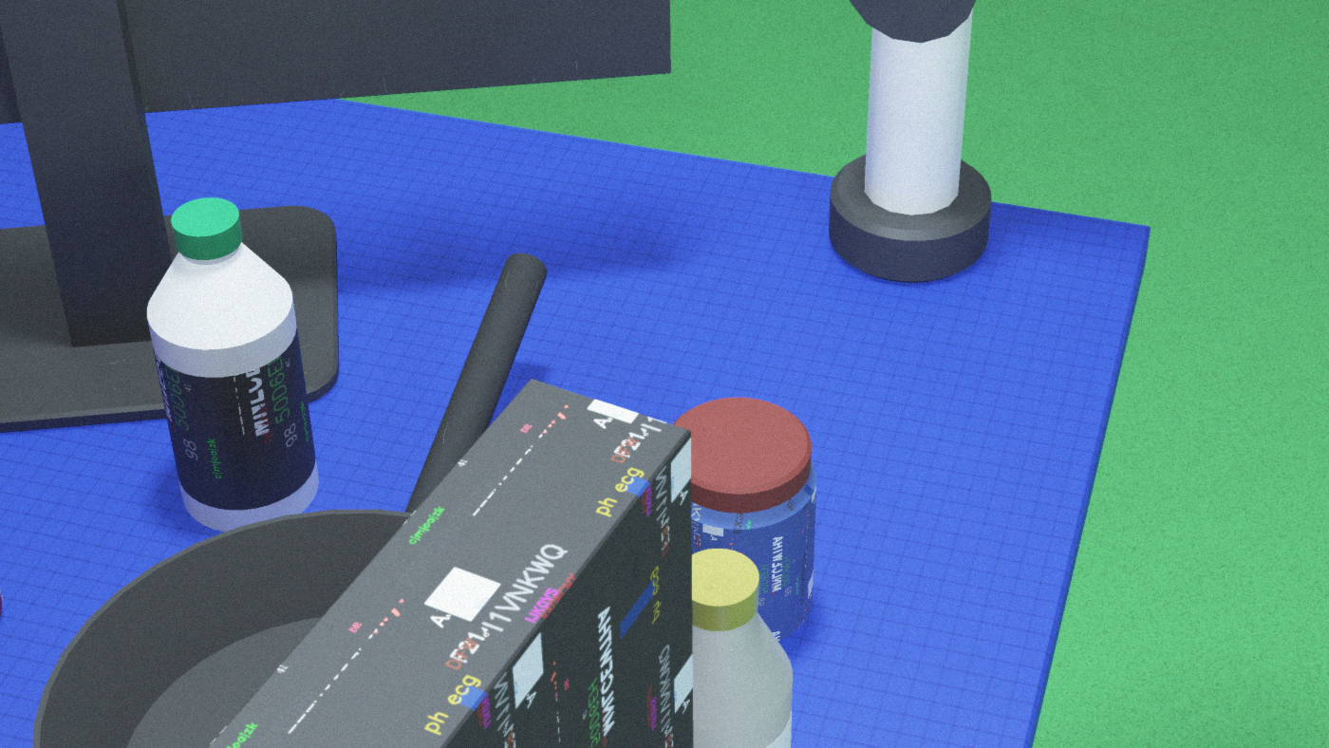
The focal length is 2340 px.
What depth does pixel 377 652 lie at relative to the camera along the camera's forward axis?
0.643m

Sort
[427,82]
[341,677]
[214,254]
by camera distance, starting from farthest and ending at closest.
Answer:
[427,82] → [214,254] → [341,677]

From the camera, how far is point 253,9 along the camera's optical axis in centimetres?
113.6

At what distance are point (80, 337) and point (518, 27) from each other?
0.928 feet

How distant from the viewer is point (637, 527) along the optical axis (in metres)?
0.697

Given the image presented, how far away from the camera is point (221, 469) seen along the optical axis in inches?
43.13

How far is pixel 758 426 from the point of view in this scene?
40.27 inches

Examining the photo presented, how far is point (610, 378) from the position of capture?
1.208 m

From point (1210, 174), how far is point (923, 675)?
1.542 metres

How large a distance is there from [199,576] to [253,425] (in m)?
0.077

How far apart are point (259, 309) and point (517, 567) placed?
42.2 centimetres

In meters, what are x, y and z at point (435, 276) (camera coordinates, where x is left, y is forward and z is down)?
(0.125, 1.278, -0.053)

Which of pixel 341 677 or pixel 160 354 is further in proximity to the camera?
pixel 160 354

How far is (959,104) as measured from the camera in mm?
1225

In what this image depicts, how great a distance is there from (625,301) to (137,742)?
0.378 metres

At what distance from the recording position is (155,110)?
3.821 ft

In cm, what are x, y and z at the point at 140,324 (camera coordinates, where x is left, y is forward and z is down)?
(27.2, 121.4, -2.6)

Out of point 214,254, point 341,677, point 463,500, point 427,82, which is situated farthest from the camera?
point 427,82

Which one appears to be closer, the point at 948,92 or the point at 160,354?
the point at 160,354

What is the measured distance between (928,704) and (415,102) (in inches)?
66.17

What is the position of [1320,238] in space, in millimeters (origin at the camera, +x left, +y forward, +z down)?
(-669, 2381, -138)

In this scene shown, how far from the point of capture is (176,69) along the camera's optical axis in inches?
45.33

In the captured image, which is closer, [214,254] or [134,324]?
[214,254]
